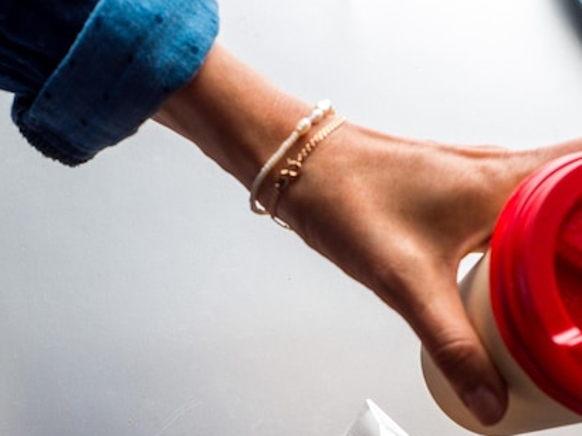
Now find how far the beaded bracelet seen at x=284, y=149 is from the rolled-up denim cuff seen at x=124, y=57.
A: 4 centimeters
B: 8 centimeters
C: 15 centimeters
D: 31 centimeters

B

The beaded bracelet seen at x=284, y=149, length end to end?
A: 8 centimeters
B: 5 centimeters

B

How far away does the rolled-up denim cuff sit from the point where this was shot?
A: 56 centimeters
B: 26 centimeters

A

